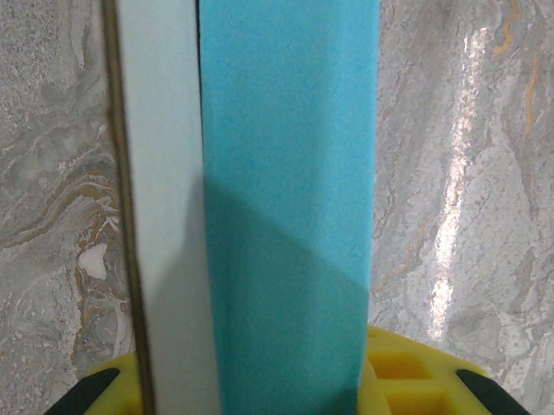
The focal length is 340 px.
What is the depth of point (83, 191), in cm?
19.3
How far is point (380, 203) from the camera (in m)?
0.18
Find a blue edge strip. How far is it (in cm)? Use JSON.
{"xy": [289, 67], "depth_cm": 5.3}
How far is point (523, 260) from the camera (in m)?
0.18
